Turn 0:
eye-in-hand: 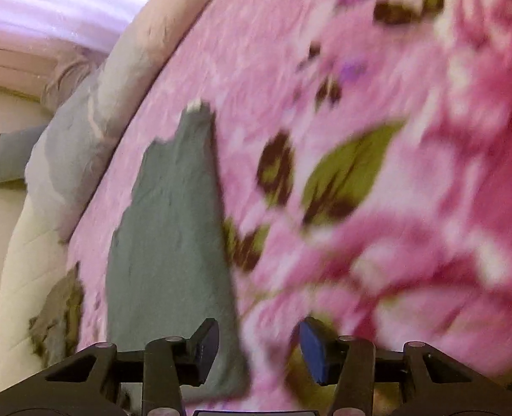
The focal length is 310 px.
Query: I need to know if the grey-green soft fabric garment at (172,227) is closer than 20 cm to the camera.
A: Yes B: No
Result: B
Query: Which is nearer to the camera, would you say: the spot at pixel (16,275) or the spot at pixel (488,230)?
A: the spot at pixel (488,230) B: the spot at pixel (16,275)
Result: A
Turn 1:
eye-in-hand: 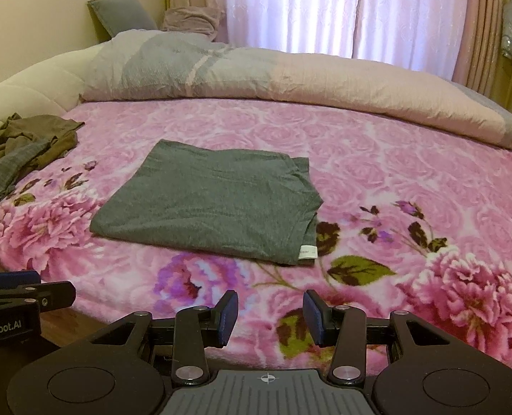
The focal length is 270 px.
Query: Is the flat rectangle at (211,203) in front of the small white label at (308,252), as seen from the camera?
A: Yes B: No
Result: B
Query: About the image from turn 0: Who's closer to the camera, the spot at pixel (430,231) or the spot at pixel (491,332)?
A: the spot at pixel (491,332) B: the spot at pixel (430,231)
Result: A
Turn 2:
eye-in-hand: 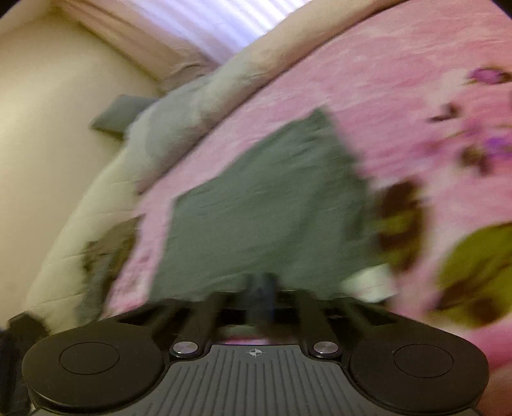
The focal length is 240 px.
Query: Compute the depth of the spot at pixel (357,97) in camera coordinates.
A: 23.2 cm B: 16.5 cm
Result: A
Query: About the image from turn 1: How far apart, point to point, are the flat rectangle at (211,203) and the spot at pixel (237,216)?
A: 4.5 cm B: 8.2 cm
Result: A
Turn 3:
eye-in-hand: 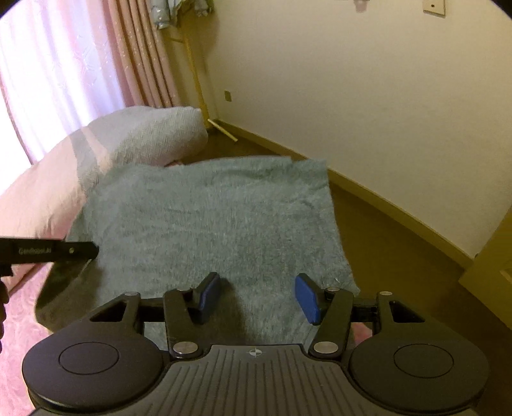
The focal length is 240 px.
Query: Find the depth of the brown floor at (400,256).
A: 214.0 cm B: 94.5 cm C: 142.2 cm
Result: B
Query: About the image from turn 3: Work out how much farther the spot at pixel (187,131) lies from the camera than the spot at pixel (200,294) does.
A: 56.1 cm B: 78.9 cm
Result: A
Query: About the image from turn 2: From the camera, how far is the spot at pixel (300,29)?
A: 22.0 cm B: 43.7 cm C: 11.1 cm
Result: B
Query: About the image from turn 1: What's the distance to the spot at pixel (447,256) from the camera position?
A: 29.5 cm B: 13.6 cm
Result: A
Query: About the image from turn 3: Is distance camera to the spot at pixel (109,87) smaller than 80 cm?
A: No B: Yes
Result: A
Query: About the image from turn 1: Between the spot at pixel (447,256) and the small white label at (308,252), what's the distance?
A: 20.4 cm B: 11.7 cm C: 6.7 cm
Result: A
